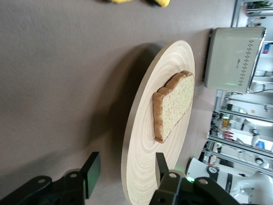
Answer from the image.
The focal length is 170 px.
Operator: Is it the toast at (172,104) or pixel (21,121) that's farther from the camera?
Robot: The toast at (172,104)
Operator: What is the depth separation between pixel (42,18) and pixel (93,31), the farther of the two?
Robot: Around 4.4 cm
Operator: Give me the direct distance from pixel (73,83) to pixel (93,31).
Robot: Around 5.8 cm
